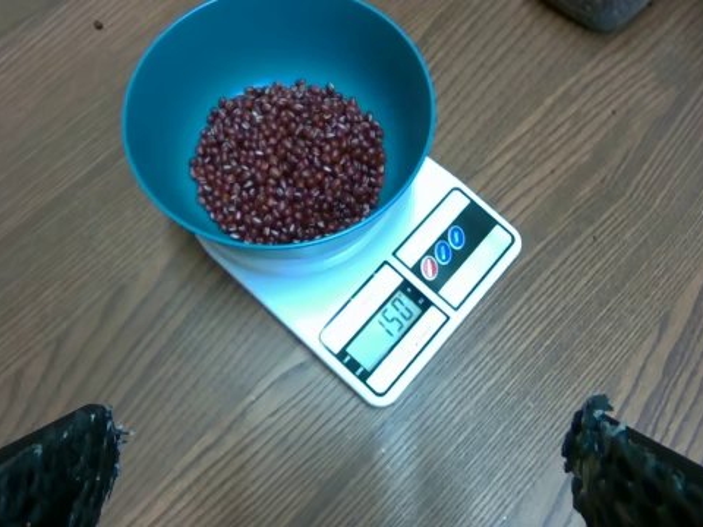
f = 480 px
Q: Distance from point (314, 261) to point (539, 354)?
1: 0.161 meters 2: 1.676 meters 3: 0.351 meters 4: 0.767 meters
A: 1
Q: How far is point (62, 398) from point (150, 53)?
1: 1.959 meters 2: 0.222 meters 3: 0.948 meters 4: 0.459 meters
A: 2
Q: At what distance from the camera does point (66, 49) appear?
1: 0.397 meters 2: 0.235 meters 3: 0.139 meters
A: 1
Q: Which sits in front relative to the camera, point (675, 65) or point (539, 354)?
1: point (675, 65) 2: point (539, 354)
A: 2
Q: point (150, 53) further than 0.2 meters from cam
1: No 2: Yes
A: 2
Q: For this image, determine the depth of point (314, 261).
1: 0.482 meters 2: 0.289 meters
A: 2
